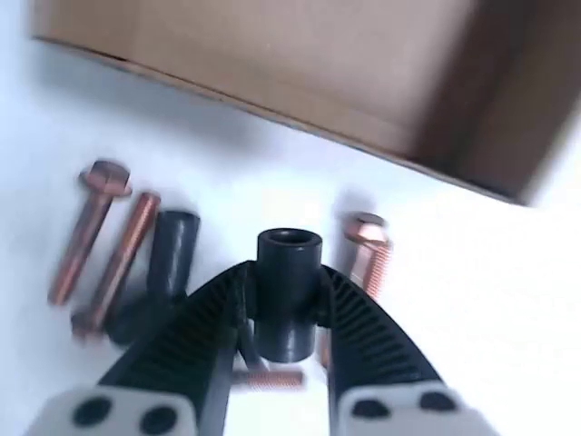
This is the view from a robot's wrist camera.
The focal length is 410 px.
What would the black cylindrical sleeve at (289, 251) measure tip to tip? Judging from the image, the black cylindrical sleeve at (289, 251) is about 0.043m long.
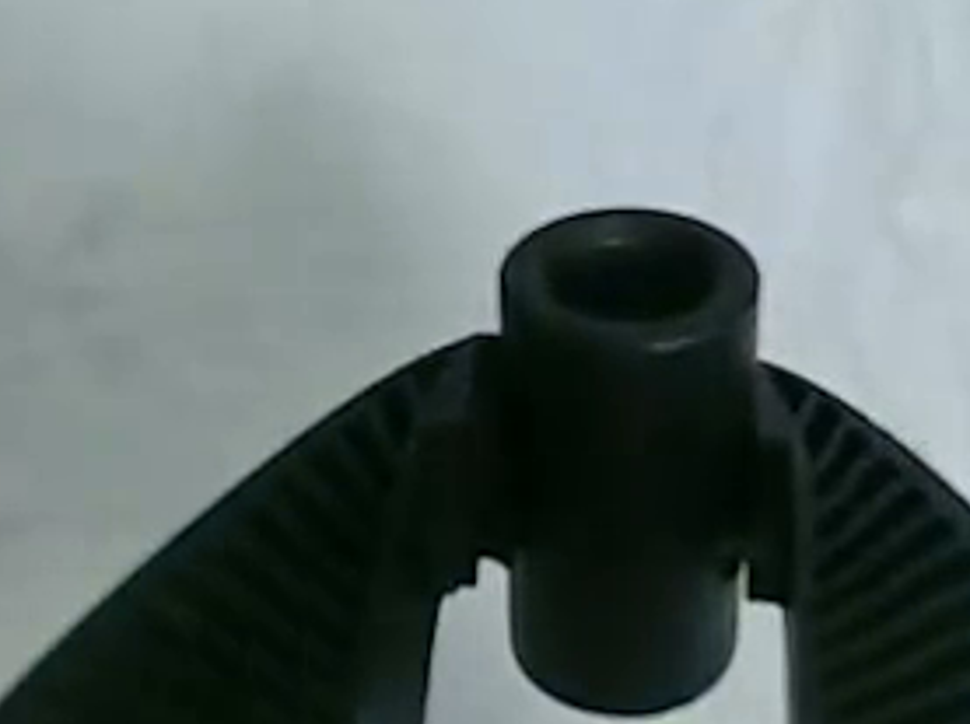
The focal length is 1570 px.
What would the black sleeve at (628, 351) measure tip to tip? Judging from the image, the black sleeve at (628, 351) is about 0.043m long.
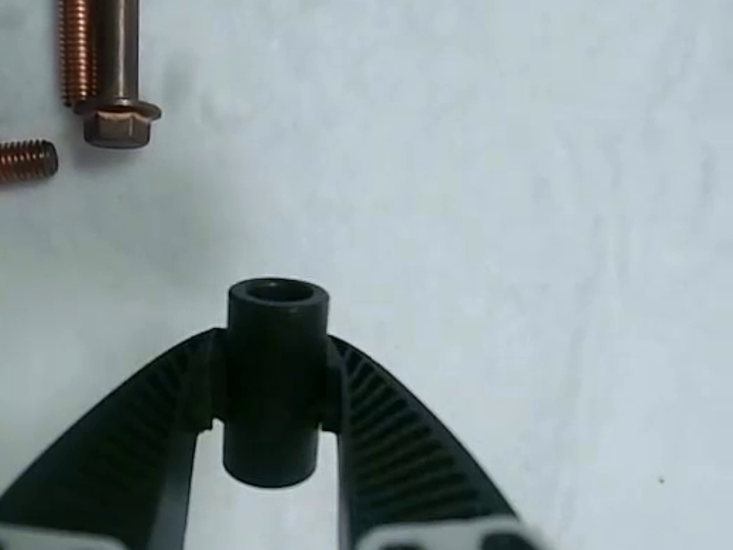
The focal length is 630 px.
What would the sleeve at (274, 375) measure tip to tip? Judging from the image, the sleeve at (274, 375) is about 0.042m long.
